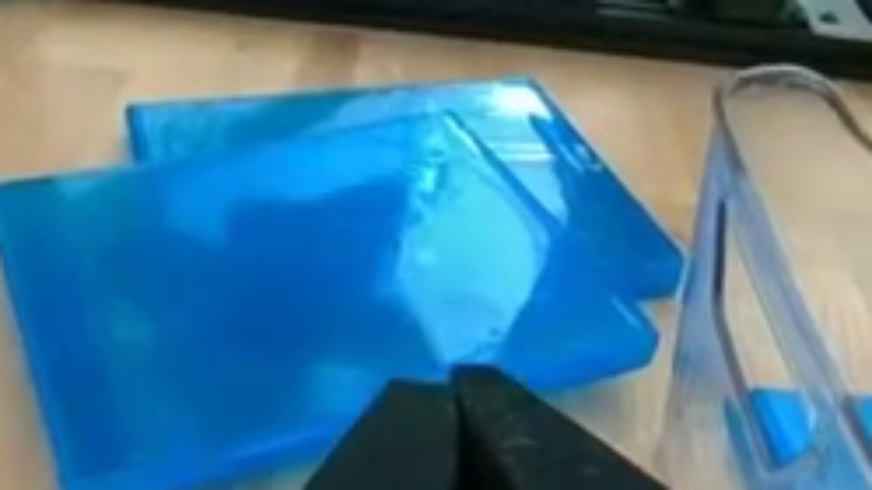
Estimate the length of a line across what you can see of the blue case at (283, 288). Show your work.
Physical span ≈ 18.0 cm
Edges: (25, 357), (550, 218)
Span in pixels = √((550 − 25)² + (357 − 218)²) = 543 px
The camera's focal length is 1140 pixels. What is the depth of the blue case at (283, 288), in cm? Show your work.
Depth = focal length × physical span / span in pixels = 1140 × 18.0 / 543 = 37.8 cm
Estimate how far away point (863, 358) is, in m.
0.359
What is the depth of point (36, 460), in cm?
30.1
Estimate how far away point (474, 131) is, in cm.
44.2
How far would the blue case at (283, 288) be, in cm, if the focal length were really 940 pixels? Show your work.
Depth = focal length × physical span / span in pixels = 940 × 18.0 / 543 = 31.2 cm
